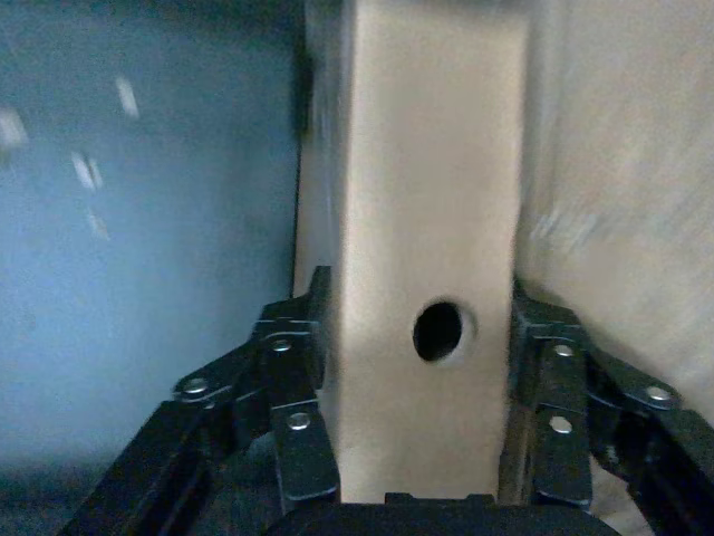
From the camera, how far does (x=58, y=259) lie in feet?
0.672

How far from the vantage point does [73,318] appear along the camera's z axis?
0.690ft

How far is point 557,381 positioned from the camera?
0.340ft

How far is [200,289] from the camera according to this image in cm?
22.0

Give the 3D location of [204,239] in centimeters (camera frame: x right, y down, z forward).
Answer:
(-6.6, -1.2, 21.6)

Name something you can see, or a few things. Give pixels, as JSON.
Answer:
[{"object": "cardboard box", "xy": [424, 201]}, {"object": "carton wall", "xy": [692, 223]}]

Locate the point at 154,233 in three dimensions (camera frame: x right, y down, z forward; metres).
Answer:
(-0.085, -0.014, 0.210)

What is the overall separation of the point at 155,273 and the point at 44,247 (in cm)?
4.3

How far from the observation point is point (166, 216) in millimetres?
210

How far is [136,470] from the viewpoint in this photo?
0.278 ft

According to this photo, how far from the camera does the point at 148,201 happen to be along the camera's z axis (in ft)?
0.680

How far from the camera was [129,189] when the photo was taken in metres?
0.205
